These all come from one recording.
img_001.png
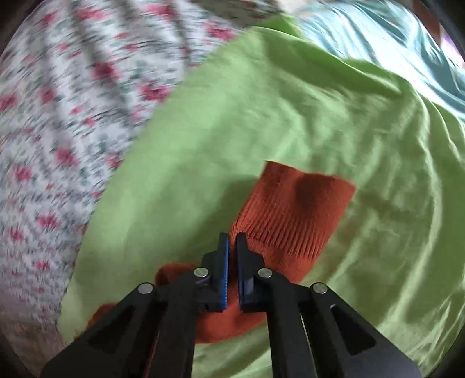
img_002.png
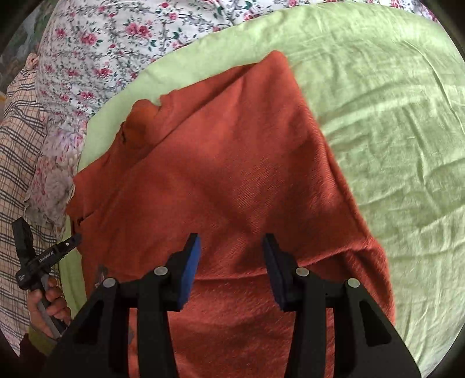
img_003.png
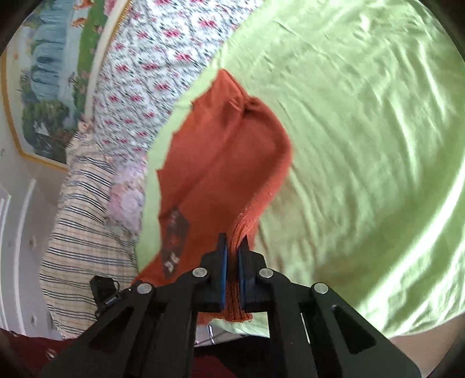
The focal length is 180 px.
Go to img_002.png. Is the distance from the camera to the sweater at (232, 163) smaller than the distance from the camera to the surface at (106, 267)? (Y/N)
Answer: Y.
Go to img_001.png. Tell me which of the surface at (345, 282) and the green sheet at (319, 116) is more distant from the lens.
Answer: The green sheet at (319, 116).
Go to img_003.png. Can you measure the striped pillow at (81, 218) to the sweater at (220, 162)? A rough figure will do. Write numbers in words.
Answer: Thirty-one inches.
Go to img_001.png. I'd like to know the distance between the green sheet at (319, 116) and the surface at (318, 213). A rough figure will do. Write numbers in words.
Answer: Four inches.
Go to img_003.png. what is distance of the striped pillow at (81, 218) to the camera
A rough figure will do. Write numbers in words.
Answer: Twenty-five inches.
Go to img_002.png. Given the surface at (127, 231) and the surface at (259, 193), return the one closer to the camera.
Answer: The surface at (259, 193).
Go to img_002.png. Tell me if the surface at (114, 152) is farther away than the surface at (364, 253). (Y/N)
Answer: Y.
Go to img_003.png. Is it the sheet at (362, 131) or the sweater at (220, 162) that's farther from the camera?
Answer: The sweater.
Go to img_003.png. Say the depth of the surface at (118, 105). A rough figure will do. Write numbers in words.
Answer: Twenty-two inches.
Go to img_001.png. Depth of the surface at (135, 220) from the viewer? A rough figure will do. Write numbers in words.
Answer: Nine inches.
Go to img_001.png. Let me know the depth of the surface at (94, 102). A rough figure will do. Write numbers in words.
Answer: Eight inches.
